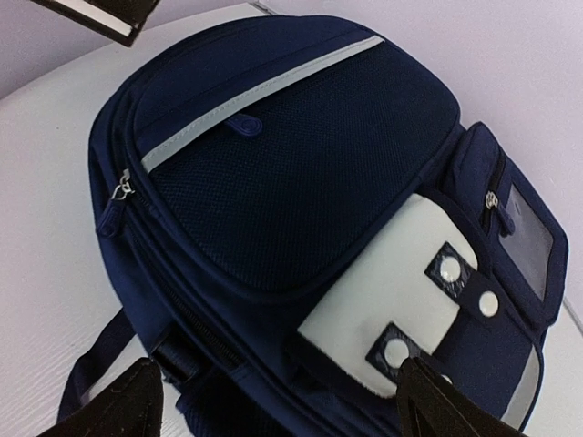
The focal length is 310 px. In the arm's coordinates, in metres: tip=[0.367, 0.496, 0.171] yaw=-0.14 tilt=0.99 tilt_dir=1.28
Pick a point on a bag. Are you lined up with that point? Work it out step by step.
Bag: at (308, 229)
Spot straight below the gripper: (273, 377)
Error right in the picture: about 0.016 m
Error up in the picture: about 0.068 m
Picture right, in the arm's axes = (cos(yaw), sin(yaw)) = (cos(-0.14), sin(-0.14)) = (0.990, -0.140)
Picture up, in the arm's axes = (-sin(yaw), cos(yaw)) = (0.140, 0.990)
Move = error right * picture right + error up * picture up = 0.016 * (0.990, -0.140) + 0.068 * (0.140, 0.990) = (0.025, 0.065) m
Goal = tip + move = (0.367, 0.496) + (0.025, 0.065) = (0.392, 0.561) m
Distance to move = sqrt(0.025^2 + 0.065^2) = 0.070 m
Lined up (within 0.02 m)? 0.070 >= 0.02, so no
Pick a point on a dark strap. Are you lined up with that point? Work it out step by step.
Dark strap: at (92, 366)
Spot straight below the gripper: (273, 377)
Error right in the picture: about -0.127 m
Error up in the picture: about -0.005 m, after correcting for the viewing angle (in raw pixels, the point is above the landing spot)
Picture right, in the arm's axes = (cos(yaw), sin(yaw)) = (cos(-0.14), sin(-0.14)) = (0.990, -0.140)
Picture up, in the arm's axes = (-sin(yaw), cos(yaw)) = (0.140, 0.990)
Move = error right * picture right + error up * picture up = -0.127 * (0.990, -0.140) + (-0.005) * (0.140, 0.990) = (-0.126, 0.013) m
Goal = tip + move = (0.367, 0.496) + (-0.126, 0.013) = (0.241, 0.509) m
Distance to move = sqrt((-0.126)^2 + 0.013^2) = 0.127 m
Lined up (within 0.02 m)? 0.127 >= 0.02, so no
